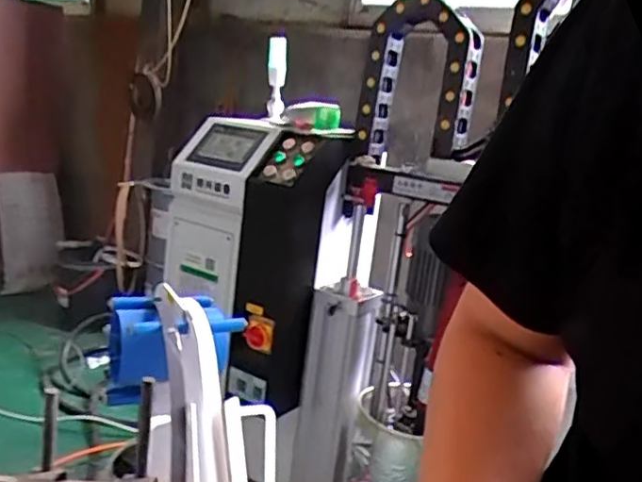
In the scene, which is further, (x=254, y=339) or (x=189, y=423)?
(x=254, y=339)

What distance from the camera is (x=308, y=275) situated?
1681 millimetres

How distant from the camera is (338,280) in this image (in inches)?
68.50

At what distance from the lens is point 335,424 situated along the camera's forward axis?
170.6 cm

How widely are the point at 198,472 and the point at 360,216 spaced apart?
88.0 cm

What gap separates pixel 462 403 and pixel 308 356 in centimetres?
125.1

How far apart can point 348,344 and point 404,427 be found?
0.247 m

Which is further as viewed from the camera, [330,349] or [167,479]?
[330,349]

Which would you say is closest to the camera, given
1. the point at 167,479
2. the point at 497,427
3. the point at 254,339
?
the point at 497,427

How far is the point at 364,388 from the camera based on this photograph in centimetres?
169.4

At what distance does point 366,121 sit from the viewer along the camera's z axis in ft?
5.496

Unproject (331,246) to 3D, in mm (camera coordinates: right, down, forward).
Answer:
(28, 15, 1714)

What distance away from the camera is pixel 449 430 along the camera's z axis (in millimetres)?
429

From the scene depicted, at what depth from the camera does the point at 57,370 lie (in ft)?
8.901

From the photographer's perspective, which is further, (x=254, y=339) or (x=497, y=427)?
(x=254, y=339)

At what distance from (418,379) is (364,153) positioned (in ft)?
1.959

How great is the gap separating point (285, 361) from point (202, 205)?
0.468 metres

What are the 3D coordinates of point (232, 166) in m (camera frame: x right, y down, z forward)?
(-0.233, -0.196, 1.685)

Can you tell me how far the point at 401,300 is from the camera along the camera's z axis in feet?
5.128

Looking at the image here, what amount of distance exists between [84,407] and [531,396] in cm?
228.1

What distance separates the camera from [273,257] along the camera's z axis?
5.395ft

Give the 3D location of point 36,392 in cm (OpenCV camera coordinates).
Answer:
(-116.5, 62.1, 261.8)

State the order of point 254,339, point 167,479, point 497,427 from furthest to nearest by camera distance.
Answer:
point 254,339, point 167,479, point 497,427
